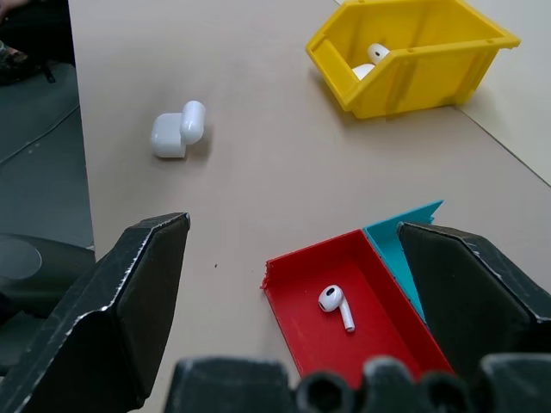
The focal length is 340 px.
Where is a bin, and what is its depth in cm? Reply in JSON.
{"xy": [413, 52], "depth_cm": 29.5}
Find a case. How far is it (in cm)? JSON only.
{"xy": [176, 130], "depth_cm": 29.6}
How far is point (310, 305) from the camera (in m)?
0.22
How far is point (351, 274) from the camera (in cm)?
23.8
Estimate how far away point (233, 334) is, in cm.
21.1
